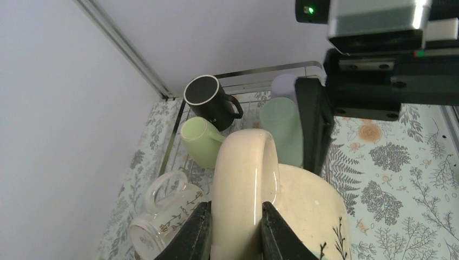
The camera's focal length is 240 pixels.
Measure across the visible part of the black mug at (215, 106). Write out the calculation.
Physical span ≈ 13.3 cm
Opposite edges: (191, 81), (231, 123)
Span in pixels = √((231 − 191)² + (123 − 81)²) = 58 px
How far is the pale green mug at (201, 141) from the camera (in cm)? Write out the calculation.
Physical span ≈ 7.4 cm
Opposite edges: (189, 154), (215, 128)
Span in pixels = √((215 − 189)² + (154 − 128)²) = 37 px
Depth = focal length × physical span / span in pixels = 240 × 7.4 / 37 = 48.0 cm
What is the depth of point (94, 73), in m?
0.559
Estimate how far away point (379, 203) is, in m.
0.396
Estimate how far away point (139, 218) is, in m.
0.357
